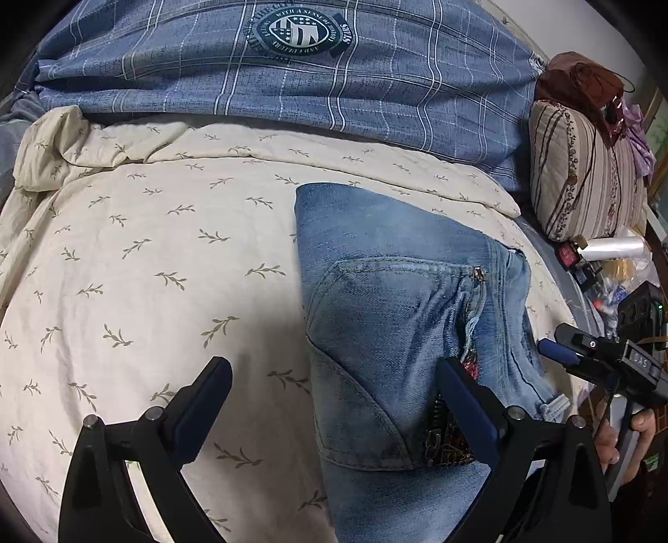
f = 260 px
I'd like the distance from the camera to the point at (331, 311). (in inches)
The depth is 5.1 in.
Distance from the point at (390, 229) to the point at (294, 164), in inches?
About 7.0 in apart.
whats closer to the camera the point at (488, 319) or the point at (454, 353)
The point at (454, 353) is nearer.
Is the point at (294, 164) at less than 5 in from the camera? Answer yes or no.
no
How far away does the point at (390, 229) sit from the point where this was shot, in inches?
It's 5.8 in away.
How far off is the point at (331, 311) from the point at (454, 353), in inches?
It's about 2.6 in.
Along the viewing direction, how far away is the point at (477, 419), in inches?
2.7 in or so.
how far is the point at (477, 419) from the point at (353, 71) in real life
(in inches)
About 17.0 in apart.
